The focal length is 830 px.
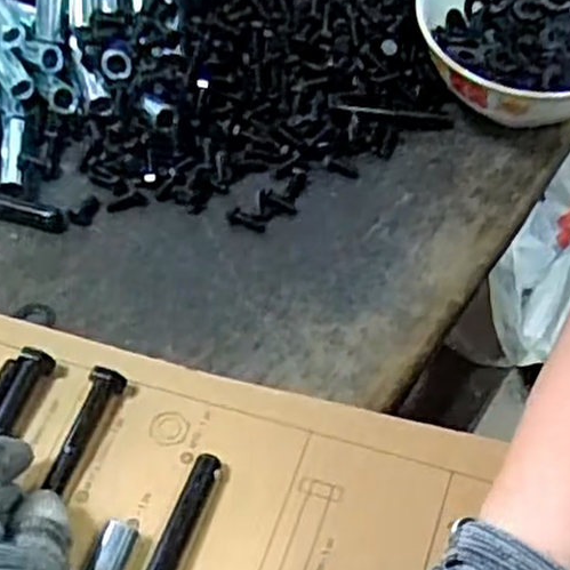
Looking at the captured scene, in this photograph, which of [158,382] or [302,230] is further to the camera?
[302,230]

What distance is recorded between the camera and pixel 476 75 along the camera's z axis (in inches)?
18.95

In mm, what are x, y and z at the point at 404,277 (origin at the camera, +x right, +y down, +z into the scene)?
(66, -3, 453)

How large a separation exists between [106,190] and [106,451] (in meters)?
0.171

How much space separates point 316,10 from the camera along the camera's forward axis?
0.520 metres

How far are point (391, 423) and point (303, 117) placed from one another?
0.207 meters

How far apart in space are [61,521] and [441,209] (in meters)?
0.274

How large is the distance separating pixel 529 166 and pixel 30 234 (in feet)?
0.952

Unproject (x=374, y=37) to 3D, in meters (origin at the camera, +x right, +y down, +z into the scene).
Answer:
(0.054, -0.141, 0.514)

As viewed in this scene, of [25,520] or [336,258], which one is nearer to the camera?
[25,520]

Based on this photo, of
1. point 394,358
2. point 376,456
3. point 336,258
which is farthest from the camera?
point 336,258

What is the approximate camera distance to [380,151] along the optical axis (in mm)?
514

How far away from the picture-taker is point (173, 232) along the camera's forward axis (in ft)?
1.567

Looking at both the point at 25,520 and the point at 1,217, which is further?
the point at 1,217

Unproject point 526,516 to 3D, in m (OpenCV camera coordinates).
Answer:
(0.083, 0.079, 0.268)

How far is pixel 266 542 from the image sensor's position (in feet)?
1.143

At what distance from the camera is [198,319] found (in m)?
0.442

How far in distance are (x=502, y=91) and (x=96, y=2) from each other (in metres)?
0.233

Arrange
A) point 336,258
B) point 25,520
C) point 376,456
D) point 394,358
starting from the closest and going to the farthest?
point 25,520 → point 376,456 → point 394,358 → point 336,258

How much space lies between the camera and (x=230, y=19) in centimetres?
51.7

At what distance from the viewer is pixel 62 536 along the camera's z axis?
1.057 ft

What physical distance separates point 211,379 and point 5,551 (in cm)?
13.5

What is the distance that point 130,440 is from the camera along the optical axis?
38.4cm
